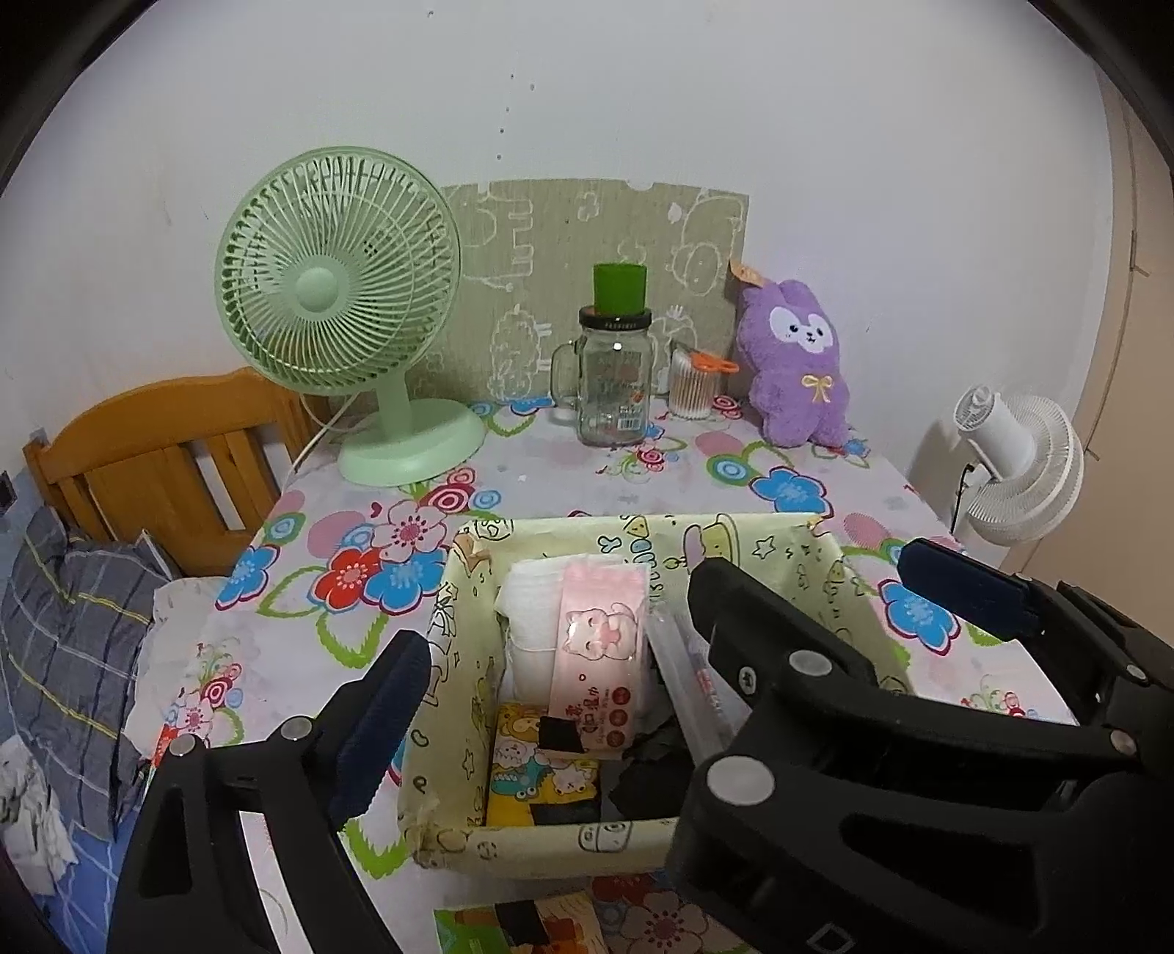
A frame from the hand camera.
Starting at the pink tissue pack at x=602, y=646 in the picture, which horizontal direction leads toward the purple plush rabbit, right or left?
Right
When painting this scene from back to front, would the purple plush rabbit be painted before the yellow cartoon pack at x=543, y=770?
Yes
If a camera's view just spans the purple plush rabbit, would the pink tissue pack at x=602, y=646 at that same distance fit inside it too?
Yes
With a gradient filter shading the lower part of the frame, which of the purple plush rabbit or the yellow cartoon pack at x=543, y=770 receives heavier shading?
The yellow cartoon pack
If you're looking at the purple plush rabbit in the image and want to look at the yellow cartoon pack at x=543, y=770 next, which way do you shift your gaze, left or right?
Left
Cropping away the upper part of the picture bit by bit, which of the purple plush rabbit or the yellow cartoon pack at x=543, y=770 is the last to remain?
The yellow cartoon pack
